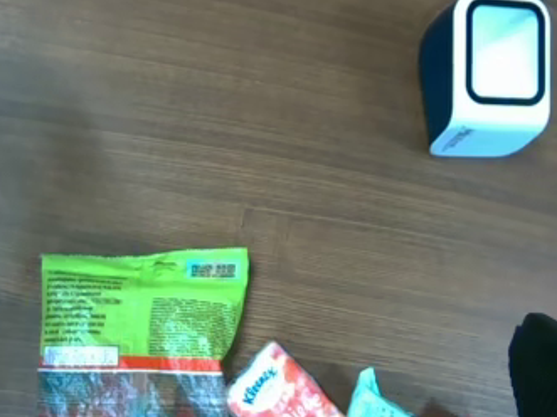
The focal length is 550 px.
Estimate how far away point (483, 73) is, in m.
0.429
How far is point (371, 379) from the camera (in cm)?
38.3
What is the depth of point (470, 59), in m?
0.428
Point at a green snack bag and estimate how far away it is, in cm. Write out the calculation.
Position in the image: (142, 311)
Edge pixels: (41, 351), (226, 351)
Size in pixels = 226 - 41 = 185 px
Physical size ≈ 12.0 cm
Depth = focal length · physical size / size in pixels = 550 · 12.0 / 185 = 35.7 cm
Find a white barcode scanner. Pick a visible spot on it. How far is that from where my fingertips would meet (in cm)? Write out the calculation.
Where the fingertips would meet: at (236, 345), depth ≈ 9.5 cm
White barcode scanner: at (485, 44), depth ≈ 43.0 cm
Ahead = object depth - fingertip depth = 43.0 - 9.5 = 33.5 cm
Right of the fingertips ≈ 19.3 cm
Down from the fingertips ≈ -11.9 cm
Straight-line distance = √(ahead² + right² + down²) = √(33.5² + 19.3² + (-11.9)²) = 40.5 cm
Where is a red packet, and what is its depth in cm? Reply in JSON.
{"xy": [283, 409], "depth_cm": 35.5}
